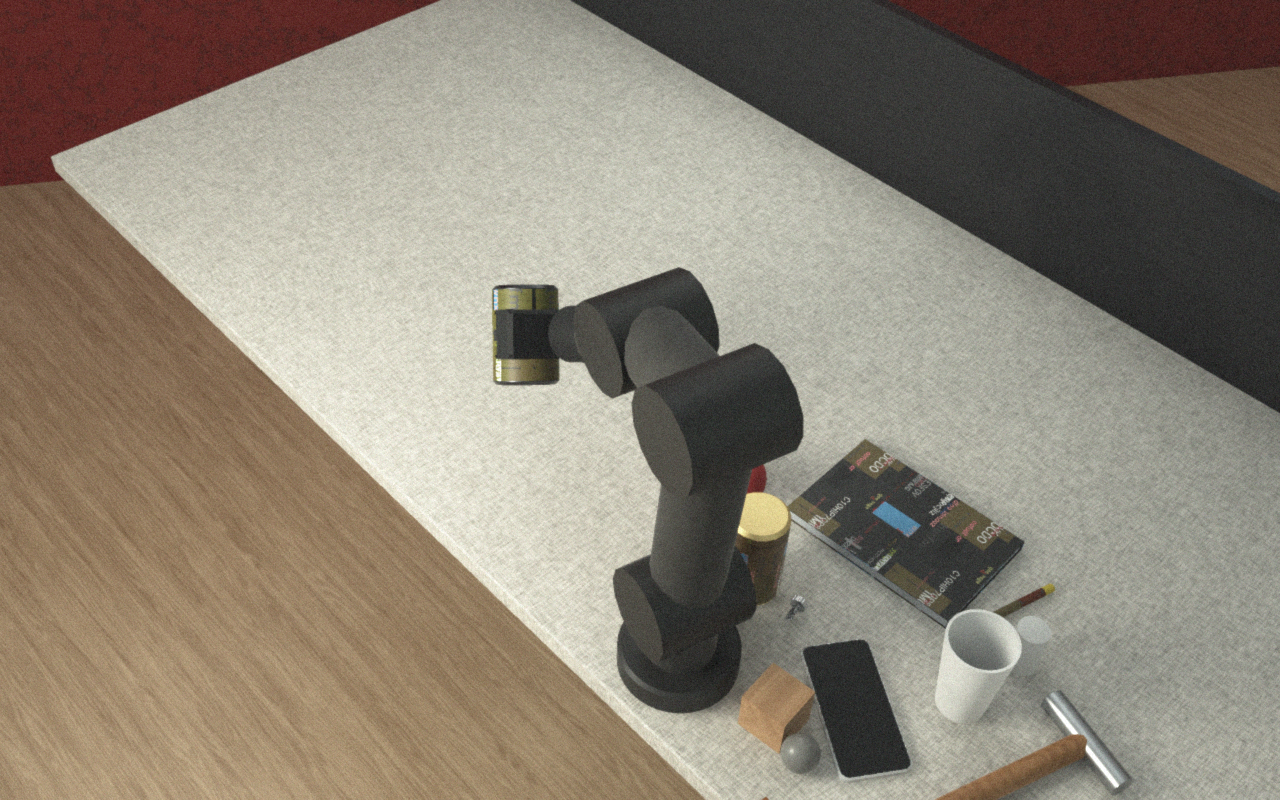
### Where along the depth axis is the cup at column 980, row 650, counting from the camera? (in cm)
134 centimetres

### Distance from the hammer at column 1052, row 758 to the spot at column 907, row 282? (in cm)
75 centimetres

### In terms of depth, which comes first from the camera: the book at column 905, row 531 or the block at column 775, row 707?
the block

### Seen from the camera, which is farther off, the spot at column 970, row 635 or the spot at column 627, row 214?
the spot at column 627, row 214

